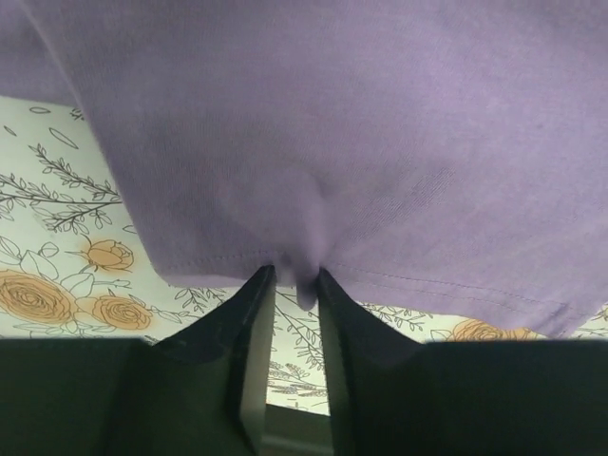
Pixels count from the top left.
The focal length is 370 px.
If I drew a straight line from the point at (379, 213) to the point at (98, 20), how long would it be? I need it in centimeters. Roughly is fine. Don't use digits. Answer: Ten centimetres
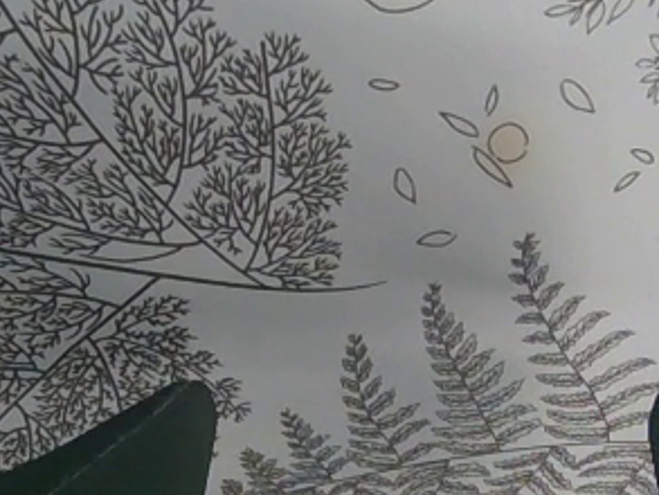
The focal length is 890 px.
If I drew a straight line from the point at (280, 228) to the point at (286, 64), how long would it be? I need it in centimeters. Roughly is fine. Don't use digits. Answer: Three centimetres
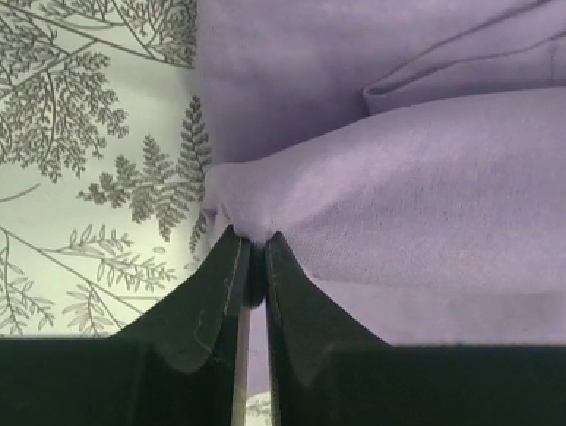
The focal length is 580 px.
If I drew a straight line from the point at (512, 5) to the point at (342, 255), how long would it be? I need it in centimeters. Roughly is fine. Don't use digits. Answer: Eleven centimetres
